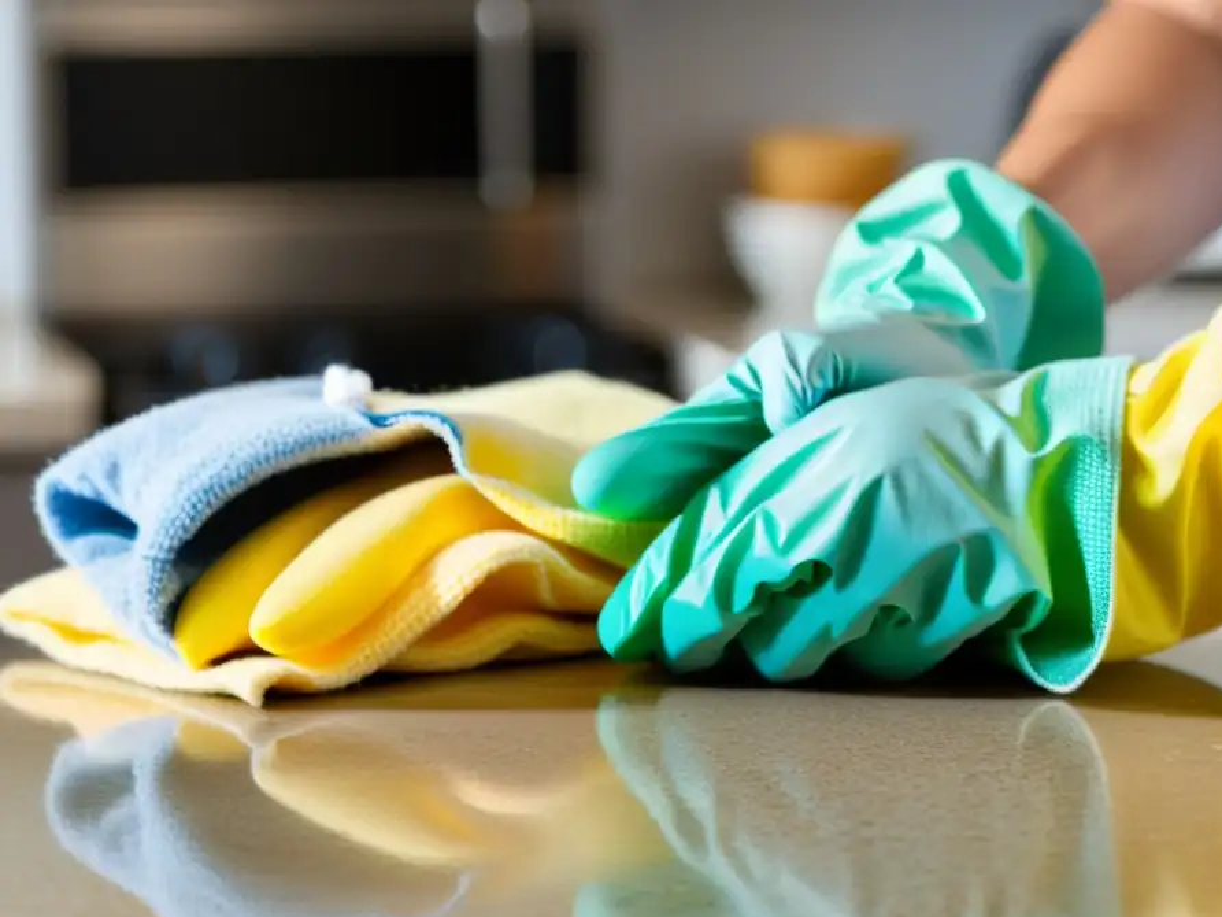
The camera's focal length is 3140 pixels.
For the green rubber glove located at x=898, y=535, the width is 0.095 m.
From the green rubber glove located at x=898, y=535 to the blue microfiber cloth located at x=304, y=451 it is 0.215 m.
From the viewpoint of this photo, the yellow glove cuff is 1.061 m away.
